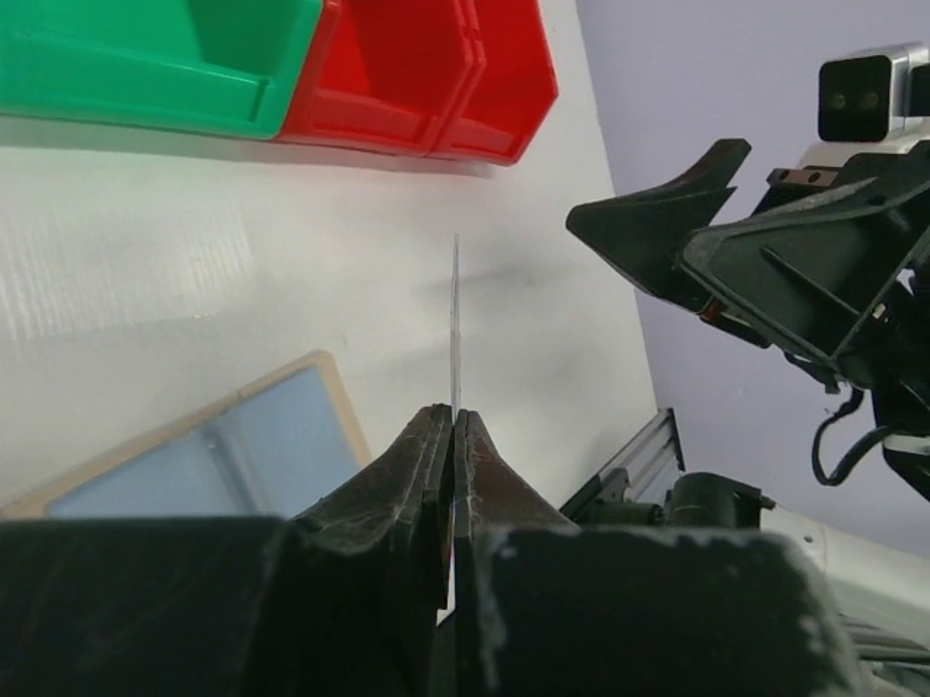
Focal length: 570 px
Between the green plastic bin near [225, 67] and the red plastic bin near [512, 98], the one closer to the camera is the green plastic bin.
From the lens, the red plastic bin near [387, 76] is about 363 millimetres away.
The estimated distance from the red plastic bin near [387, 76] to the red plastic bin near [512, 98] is 125 millimetres.
